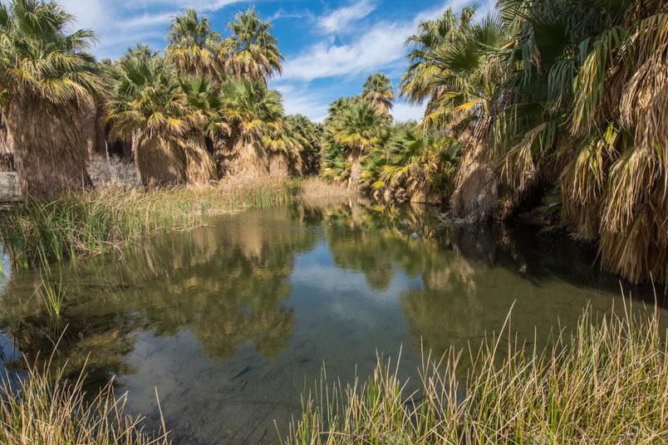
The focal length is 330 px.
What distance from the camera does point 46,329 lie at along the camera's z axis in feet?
12.1

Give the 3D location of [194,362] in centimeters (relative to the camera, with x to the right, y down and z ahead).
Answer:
(-132, 133, 312)

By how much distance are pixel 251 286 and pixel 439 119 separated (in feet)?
30.5

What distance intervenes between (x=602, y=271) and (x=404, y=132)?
1168 centimetres

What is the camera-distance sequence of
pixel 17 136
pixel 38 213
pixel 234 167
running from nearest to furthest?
pixel 38 213
pixel 17 136
pixel 234 167

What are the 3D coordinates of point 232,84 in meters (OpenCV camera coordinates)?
(-6.34, -8.65, 20.74)

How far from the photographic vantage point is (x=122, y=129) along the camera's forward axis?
1730cm

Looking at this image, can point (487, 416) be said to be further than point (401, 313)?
No

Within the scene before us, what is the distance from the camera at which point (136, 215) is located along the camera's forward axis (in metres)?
9.02

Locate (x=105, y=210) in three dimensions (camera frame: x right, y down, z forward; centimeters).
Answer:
(-529, -28, 769)

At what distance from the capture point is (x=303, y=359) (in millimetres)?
3163

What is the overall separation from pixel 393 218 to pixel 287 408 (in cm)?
1072

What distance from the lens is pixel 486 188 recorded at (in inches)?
376

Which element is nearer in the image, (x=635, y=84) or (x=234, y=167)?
(x=635, y=84)

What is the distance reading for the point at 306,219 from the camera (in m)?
13.2

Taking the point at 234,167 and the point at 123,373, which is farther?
the point at 234,167

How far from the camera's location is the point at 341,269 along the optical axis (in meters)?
6.37

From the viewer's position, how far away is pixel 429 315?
4.04 meters

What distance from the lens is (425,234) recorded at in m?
9.33

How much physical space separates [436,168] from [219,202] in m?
9.95

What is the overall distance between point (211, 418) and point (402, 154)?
15206mm

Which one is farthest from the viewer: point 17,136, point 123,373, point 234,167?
point 234,167

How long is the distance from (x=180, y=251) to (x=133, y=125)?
43.0 ft
